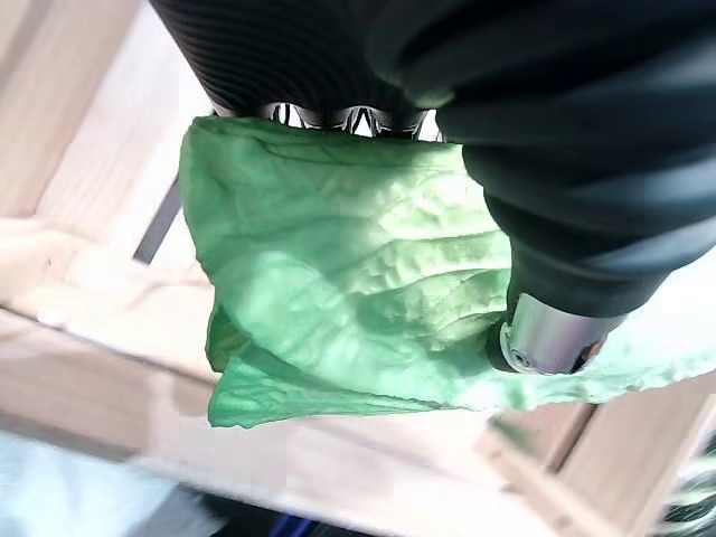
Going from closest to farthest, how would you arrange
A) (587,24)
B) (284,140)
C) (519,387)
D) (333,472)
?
(587,24) → (284,140) → (519,387) → (333,472)

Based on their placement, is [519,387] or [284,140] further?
[519,387]

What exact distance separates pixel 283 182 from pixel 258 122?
18 millimetres

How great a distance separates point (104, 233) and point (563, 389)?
0.263 metres

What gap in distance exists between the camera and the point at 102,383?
0.150 meters

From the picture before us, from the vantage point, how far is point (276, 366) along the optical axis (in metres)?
0.109

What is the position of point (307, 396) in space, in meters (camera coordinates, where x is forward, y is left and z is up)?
(0.119, 0.020, -0.036)

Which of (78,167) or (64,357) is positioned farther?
(78,167)

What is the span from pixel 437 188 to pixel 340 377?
0.208 ft

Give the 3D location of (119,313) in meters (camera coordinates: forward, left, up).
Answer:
(0.189, 0.132, -0.013)

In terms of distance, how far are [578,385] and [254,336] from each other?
0.386ft

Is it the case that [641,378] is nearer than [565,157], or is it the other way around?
[565,157]

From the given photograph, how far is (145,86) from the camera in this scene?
0.718ft

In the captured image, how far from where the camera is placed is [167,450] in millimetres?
143

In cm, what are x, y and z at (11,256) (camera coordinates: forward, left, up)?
(16.0, 16.2, 1.5)

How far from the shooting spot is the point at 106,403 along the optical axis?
144 mm

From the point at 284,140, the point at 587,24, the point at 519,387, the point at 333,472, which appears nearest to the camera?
the point at 587,24

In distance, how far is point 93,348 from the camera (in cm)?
16.0

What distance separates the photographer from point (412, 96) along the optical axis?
62 millimetres

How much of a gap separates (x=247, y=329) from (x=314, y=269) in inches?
0.96

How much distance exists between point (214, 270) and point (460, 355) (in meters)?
0.077

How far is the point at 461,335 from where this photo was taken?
0.109 metres

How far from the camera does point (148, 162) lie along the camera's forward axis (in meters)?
0.228
